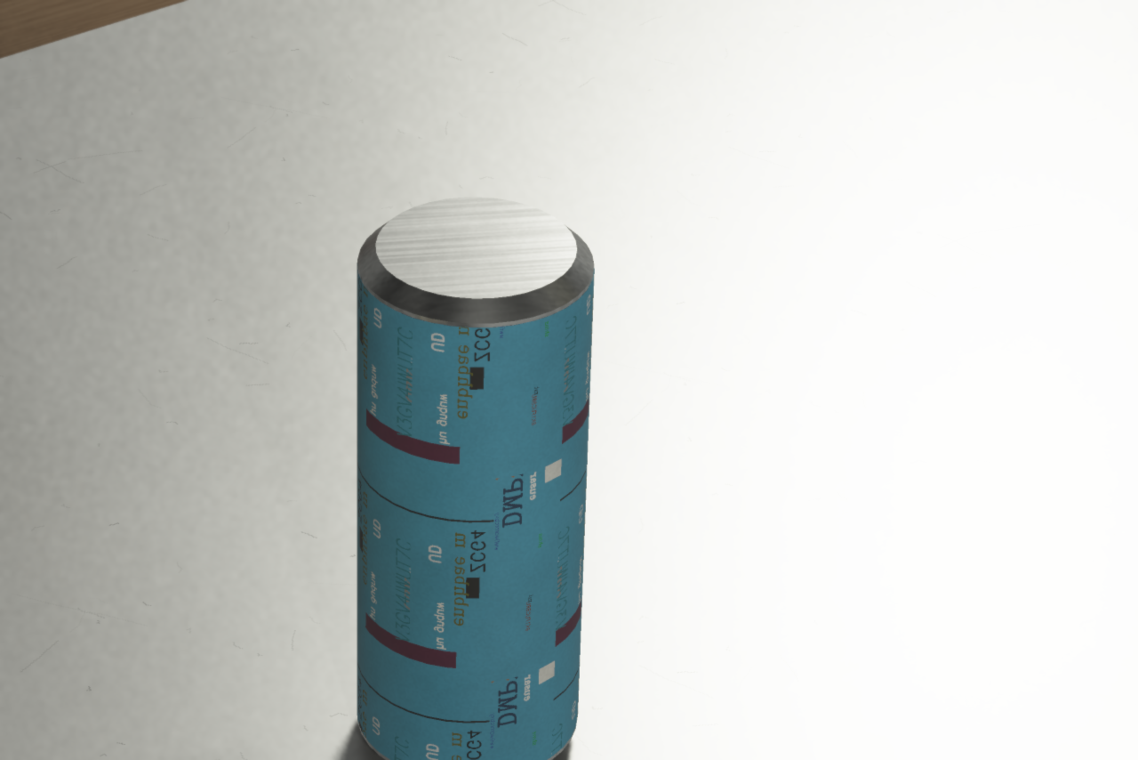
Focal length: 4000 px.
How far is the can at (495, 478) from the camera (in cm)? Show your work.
Physical size ≈ 5.2 cm
Edges: (356, 478), (586, 478)
Size in pixels = 586 - 356 = 230 px
Depth = focal length * physical size / size in pixels = 4000 * 5.2 / 230 = 90.4 cm
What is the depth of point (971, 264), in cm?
115.8
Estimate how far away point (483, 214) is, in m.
0.905
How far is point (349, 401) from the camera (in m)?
1.086
